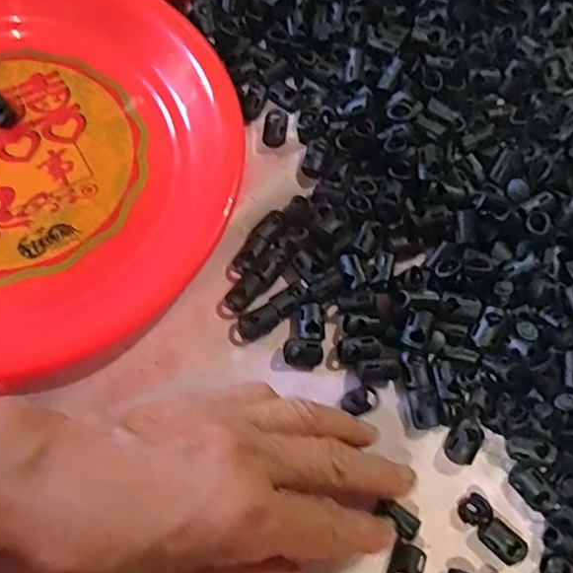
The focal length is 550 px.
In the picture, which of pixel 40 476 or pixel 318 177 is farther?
pixel 318 177

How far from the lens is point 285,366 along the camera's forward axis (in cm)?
28.7

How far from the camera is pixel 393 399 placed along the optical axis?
0.29 m

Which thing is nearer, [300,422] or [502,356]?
[300,422]

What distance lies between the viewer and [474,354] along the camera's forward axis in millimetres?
290

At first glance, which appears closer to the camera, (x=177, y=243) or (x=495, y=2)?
(x=177, y=243)

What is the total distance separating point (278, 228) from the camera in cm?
30.9

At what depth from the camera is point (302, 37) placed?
13.60 inches

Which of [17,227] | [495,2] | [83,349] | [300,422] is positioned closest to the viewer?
[300,422]

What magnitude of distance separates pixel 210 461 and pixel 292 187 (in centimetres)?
17.6

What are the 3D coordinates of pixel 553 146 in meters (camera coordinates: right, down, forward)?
(0.149, -0.079, 0.336)

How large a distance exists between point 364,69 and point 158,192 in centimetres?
14.1

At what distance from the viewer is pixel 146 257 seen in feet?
0.96

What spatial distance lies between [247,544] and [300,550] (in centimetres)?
2.6

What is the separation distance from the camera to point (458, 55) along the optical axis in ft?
1.15

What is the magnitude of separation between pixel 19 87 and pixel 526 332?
31.3 cm

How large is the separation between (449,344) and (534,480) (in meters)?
0.07

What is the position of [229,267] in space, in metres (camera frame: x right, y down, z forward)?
(-0.033, -0.010, 0.302)

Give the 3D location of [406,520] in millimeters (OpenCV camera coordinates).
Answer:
(54, 107, 256)

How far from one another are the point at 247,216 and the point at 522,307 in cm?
15.0

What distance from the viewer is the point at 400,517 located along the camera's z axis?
0.838 ft

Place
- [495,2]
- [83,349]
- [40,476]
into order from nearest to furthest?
[40,476] < [83,349] < [495,2]

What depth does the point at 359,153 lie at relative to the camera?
323mm
